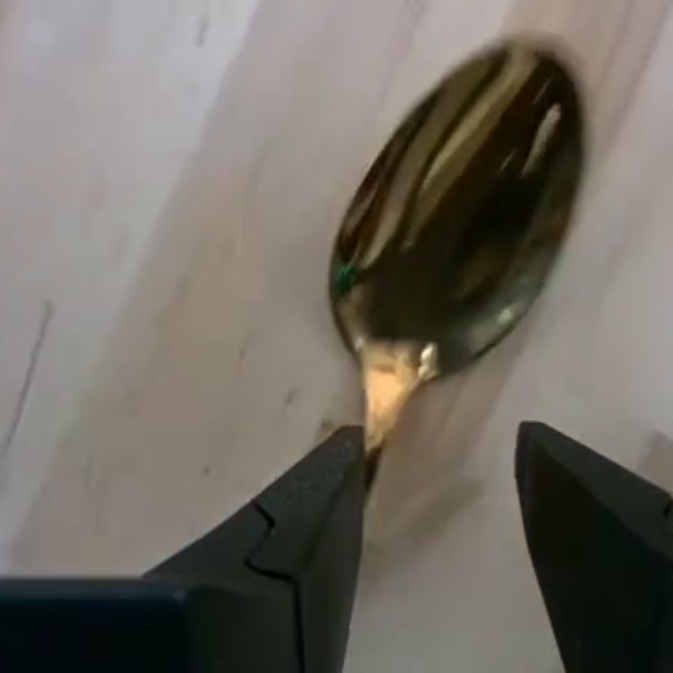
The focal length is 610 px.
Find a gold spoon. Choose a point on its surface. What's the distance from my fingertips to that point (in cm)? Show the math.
Where the fingertips would meet: at (443, 448), depth ≈ 11.0 cm
Gold spoon: at (453, 227), depth ≈ 11.4 cm
Ahead = object depth − fingertip depth = 11.4 − 11.0 = 0.4 cm
Right of the fingertips ≈ 0.2 cm
Down from the fingertips ≈ -4.1 cm
Total distance = √(ahead² + right² + down²) = √(0.4² + 0.2² + (-4.1)²) = 4.1 cm
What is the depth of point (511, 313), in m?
0.121
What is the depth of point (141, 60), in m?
0.106
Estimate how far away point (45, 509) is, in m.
0.110
